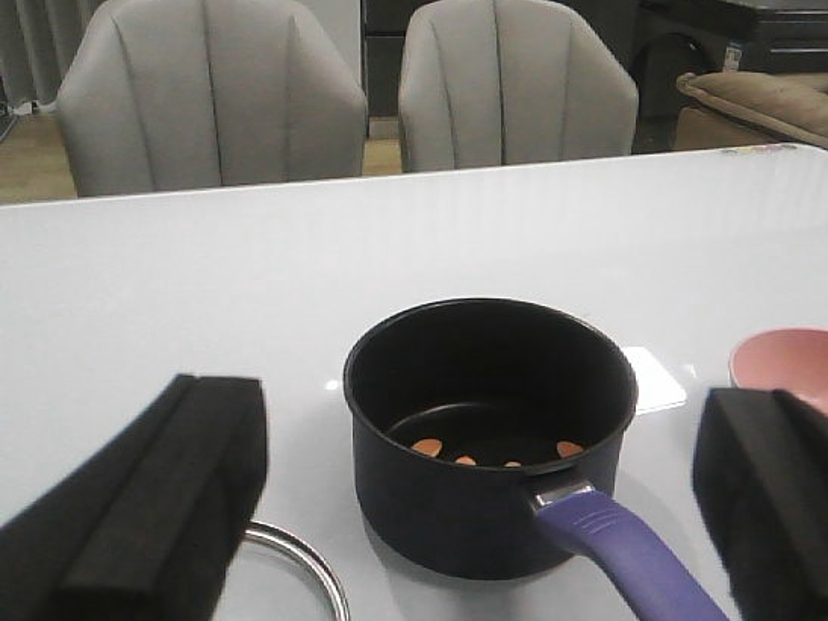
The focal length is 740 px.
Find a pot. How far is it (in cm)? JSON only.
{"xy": [522, 391], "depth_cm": 51.3}
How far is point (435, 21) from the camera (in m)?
1.357
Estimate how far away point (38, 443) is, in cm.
48.3
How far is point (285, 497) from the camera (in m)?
0.450
